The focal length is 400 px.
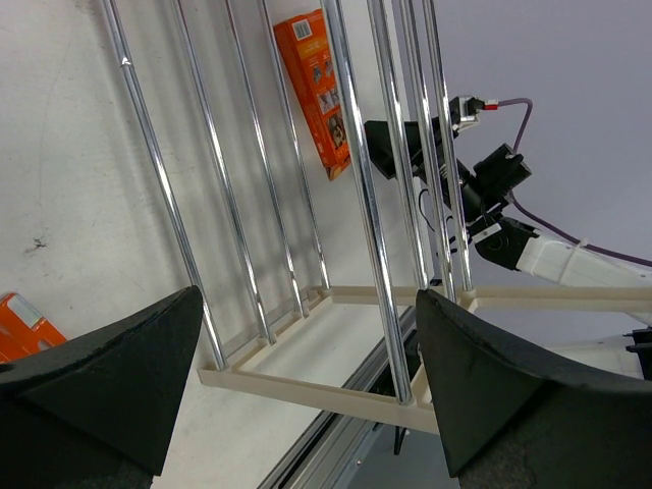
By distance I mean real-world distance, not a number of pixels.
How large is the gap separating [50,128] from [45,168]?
0.087 ft

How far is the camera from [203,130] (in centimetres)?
35.9

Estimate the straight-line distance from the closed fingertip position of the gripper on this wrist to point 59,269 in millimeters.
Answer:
198

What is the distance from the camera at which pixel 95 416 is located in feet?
0.263

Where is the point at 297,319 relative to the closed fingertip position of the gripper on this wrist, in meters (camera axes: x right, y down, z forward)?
(-0.022, 0.057, 0.273)

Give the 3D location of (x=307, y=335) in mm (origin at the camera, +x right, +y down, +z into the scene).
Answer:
(-20, 103, 478)

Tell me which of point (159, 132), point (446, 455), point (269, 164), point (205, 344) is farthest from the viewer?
point (269, 164)

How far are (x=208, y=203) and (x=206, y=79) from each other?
114 mm

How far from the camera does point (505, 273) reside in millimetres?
863

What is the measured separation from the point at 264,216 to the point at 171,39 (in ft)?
0.591

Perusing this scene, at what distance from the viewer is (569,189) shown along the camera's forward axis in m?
0.759

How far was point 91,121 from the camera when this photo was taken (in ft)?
0.908

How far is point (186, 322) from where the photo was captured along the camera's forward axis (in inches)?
5.23

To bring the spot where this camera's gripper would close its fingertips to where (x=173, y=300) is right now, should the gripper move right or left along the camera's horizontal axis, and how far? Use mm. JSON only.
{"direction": "left", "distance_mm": 42}

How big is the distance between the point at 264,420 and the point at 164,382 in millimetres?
327

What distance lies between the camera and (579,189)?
0.752 m

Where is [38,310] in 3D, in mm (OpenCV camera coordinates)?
(-177, 38, 245)

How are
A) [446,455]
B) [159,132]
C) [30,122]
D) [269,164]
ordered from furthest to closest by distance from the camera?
[269,164] > [159,132] > [30,122] > [446,455]

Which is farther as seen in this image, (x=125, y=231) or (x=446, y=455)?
(x=125, y=231)

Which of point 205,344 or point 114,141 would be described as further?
point 205,344

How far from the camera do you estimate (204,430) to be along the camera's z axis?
347 millimetres

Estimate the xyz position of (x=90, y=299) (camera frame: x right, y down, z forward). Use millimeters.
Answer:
(-160, 34, 272)

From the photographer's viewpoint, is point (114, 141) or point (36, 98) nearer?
point (36, 98)

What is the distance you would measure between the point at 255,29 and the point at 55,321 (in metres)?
0.343

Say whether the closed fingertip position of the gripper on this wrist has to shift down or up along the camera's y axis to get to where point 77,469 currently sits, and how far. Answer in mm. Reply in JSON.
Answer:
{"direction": "down", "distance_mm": 25}

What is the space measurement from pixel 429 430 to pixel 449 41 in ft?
2.532

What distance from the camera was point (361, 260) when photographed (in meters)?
0.597
